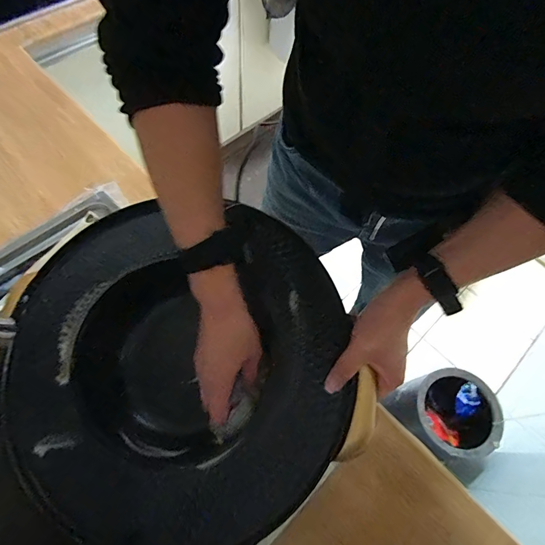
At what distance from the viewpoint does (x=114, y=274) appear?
1.551ft

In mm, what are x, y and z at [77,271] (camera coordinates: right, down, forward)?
(-253, -1, 479)

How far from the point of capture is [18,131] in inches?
28.14

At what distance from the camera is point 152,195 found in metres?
0.654

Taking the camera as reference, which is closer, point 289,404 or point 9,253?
point 289,404

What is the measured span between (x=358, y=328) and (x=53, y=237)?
1.673 ft

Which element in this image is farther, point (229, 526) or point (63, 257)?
point (63, 257)

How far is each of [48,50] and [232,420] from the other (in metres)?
0.908

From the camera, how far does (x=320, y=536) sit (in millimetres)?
469

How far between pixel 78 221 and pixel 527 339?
1492mm

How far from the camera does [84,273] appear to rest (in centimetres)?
47.8

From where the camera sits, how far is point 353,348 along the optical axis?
40.0 cm

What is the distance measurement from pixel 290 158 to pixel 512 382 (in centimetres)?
117.7

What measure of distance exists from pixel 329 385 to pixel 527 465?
0.703 m

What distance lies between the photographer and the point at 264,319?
441 millimetres

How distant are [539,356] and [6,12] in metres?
1.846

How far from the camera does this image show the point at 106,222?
49.9 centimetres

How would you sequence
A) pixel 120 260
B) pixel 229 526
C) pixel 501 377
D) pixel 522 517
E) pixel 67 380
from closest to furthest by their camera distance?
pixel 229 526 < pixel 67 380 < pixel 120 260 < pixel 522 517 < pixel 501 377

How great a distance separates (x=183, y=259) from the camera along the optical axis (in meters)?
0.484

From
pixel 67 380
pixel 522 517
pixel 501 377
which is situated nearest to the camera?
pixel 67 380

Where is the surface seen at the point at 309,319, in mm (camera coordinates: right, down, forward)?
(45, 58, 445)

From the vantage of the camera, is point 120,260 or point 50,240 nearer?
point 120,260

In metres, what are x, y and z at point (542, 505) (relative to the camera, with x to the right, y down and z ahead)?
(0.503, 0.434, 0.674)
